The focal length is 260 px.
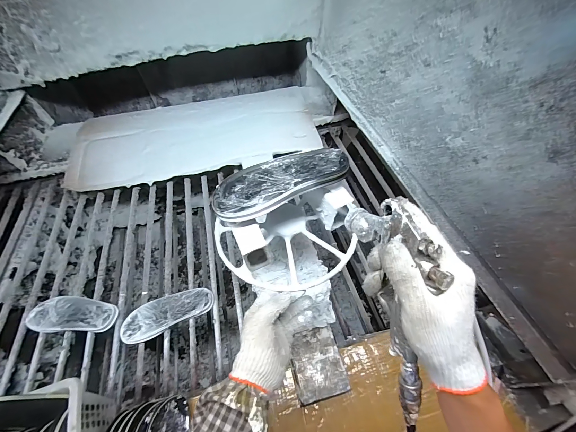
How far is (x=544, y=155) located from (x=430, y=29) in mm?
362

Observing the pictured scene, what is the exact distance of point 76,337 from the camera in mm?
926

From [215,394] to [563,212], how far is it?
55.8 cm

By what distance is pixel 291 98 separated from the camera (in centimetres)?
118.8

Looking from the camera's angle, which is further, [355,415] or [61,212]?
[61,212]

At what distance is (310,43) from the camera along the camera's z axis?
1131mm

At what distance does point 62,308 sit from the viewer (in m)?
0.709

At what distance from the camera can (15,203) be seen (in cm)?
99.5

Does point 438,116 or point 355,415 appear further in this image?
point 438,116

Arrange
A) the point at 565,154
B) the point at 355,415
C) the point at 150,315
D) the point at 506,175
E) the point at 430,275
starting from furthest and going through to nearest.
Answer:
the point at 150,315
the point at 355,415
the point at 506,175
the point at 565,154
the point at 430,275

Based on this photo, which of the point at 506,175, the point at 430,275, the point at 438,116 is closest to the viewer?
the point at 430,275

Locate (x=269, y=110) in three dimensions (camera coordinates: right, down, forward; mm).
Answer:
(-85, -473, 1155)

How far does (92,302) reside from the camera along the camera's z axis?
0.719 metres

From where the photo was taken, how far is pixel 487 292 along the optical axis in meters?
0.534

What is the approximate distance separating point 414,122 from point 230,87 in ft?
4.360

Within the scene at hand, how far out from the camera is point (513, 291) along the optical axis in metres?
0.506

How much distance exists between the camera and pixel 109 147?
3.501 feet

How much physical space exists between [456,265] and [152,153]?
1.189 m

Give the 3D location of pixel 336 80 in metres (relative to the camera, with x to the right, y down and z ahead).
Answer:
(0.195, -0.546, 1.040)

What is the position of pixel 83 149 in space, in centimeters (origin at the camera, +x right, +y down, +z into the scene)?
(-81.3, -26.3, 102.0)

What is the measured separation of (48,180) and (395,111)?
52.40 inches

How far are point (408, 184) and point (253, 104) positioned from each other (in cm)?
79.5

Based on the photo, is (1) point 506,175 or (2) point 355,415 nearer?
(1) point 506,175
